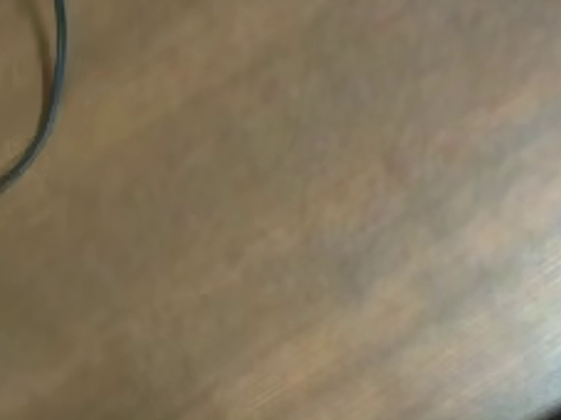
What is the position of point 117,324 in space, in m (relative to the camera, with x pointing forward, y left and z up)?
(0.388, 0.080, -0.057)

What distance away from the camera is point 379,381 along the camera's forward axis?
1.261 feet

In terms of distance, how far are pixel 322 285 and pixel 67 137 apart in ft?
0.473

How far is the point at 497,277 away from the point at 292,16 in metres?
0.153

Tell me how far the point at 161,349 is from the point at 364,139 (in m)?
0.138

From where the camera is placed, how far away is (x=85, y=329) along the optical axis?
38.8 centimetres

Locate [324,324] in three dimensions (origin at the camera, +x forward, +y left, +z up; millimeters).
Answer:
(386, -20, -54)

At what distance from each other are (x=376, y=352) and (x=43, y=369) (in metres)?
0.162

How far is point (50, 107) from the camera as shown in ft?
1.286

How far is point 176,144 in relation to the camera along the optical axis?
0.392 metres

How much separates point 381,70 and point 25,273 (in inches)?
7.77

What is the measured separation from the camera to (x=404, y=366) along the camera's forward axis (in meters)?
0.385

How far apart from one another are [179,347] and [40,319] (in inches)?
2.82

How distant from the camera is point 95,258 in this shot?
390mm

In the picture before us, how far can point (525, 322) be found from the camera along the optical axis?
0.385 metres

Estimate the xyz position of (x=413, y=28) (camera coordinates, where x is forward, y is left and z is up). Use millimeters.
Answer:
(393, -59, 83)

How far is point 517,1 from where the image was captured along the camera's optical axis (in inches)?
15.46

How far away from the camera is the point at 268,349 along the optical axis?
386 millimetres
